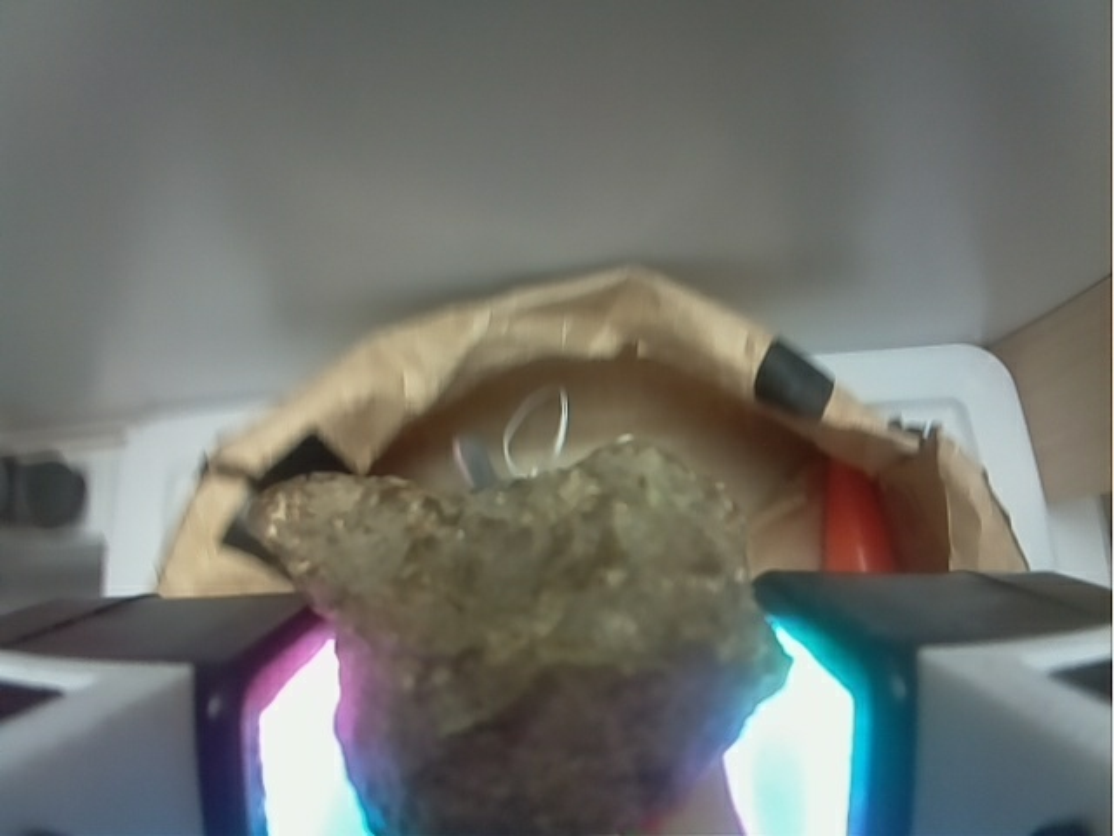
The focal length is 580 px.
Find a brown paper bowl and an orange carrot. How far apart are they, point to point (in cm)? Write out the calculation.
Brown paper bowl: at (436, 359), depth ≈ 15.8 cm
Orange carrot: at (855, 512), depth ≈ 21.8 cm
Offset across the image ≈ 16.1 cm
Depth offset = 21.8 − 15.8 = 6.0 cm
Total distance = √(offset across the image² + depth offset²) = √(16.1² + 6.0²) = 17.2 cm
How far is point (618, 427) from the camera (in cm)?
23.5
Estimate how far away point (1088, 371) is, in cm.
20.3
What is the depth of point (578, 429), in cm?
22.9
